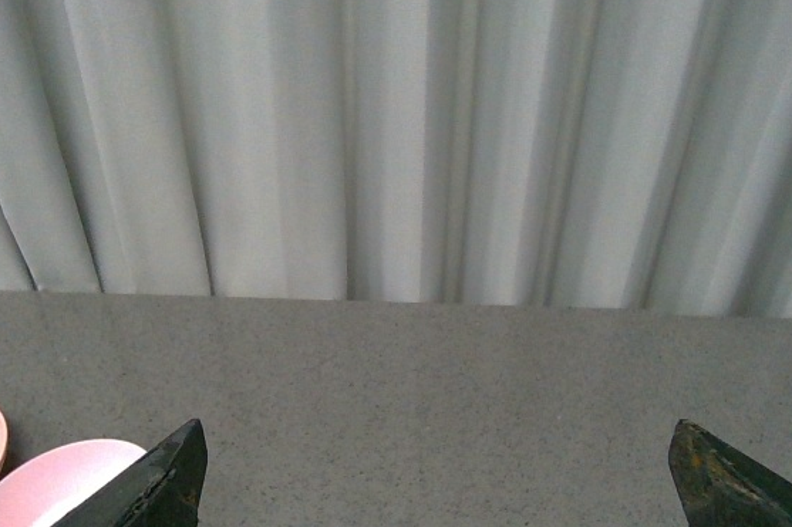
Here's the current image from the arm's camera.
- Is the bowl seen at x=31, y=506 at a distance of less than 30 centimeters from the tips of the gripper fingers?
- No
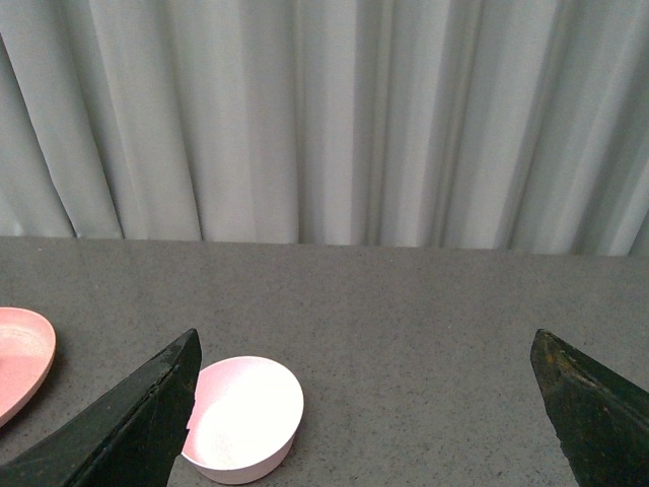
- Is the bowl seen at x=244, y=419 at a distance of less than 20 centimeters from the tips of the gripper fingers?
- No
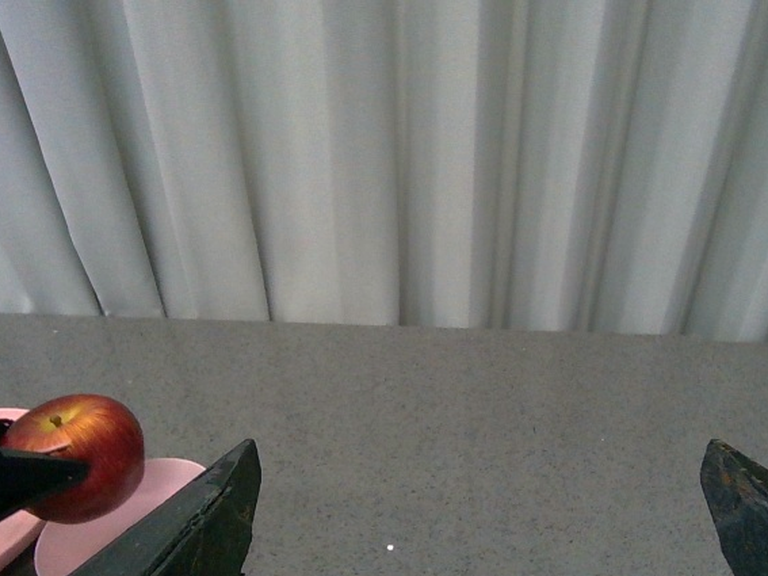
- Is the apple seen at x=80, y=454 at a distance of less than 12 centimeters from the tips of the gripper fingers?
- No
